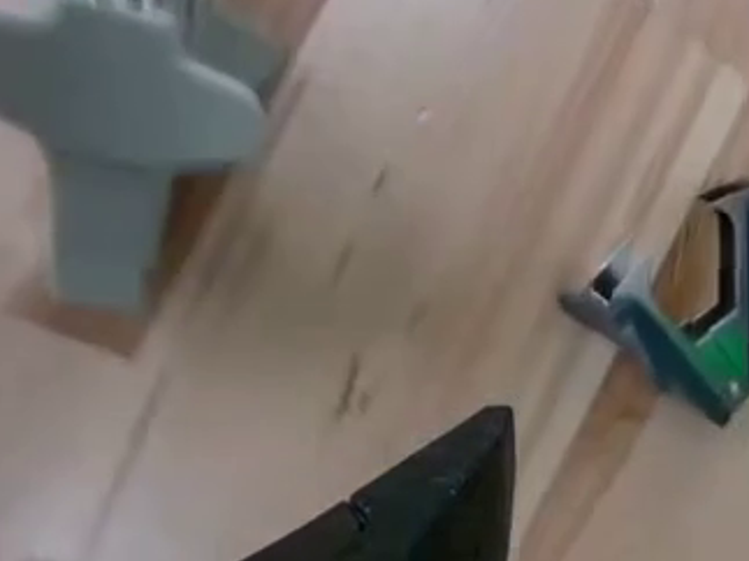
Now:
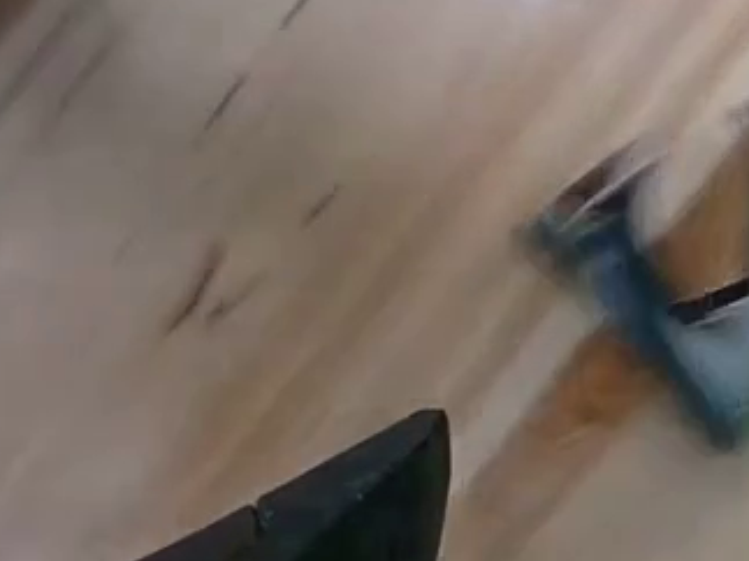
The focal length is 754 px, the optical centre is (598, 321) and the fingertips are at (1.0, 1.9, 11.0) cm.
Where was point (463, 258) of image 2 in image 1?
[521, 326]
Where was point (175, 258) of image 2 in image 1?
[328, 369]
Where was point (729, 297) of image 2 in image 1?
[713, 319]
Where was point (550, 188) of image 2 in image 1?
[574, 263]
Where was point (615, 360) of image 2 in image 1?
[636, 374]
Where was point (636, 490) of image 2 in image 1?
[663, 461]
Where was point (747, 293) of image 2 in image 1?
[724, 314]
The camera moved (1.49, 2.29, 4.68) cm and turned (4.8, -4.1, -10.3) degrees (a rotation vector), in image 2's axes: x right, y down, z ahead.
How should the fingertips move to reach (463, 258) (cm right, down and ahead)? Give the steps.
Match in image 1: (521, 326)
Lens distortion: small
Without the rotation = (521, 326) rotated by (-4.8, 4.1, 10.3) degrees = (569, 380)
Shift in y = 380 - 258 = 122 px
Pixels from centre = 380 - 321 = 59 px
Depth = (focal length · move down - pixels from centre · move ahead) / shift = (754 · 2.29 - 59 · 4.68) / 122 = (1726.66 - 276.12) / 122 = 1450.54 / 122 = 11.9 cm
Right of the camera = (x - centre x) · depth / focal length = (463 - 598) · 11.9 / 754 = -2.1 cm
Down from the camera = (y - centre y) · depth / focal length = (258 - 321) · 11.9 / 754 = -1.0 cm
Offset = (right, down, depth) - fingertips = (-2.1, -1.0, 11.9) - (1.0, 1.9, 11.0) = (-3.1, -2.9, 0.9) cm
Would the fingertips close on that exact spot? no
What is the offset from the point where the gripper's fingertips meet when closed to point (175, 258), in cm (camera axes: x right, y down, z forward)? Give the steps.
Match in image 1: (328, 369)
Lens distortion: small
Without the rotation = (328, 369) rotated by (-4.8, 4.1, 10.3) degrees = (376, 387)
Shift in x = 376 - 175 = 201 px
Pixels from centre = 376 - 598 = -222 px
Depth = (focal length · move right - pixels from centre · move ahead) / shift = (754 · 1.49 - (-222) · 4.68) / 201 = (1123.46 - (-1038.96)) / 201 = 2162.42 / 201 = 10.8 cm
Right of the camera = (x - centre x) · depth / focal length = (175 - 598) · 10.8 / 754 = -6.1 cm
Down from the camera = (y - centre y) · depth / focal length = (258 - 321) · 10.8 / 754 = -0.9 cm
Offset = (right, down, depth) - fingertips = (-6.1, -0.9, 10.8) - (1.0, 1.9, 11.0) = (-7.1, -2.8, -0.2) cm
Would the fingertips close on that exact spot? no
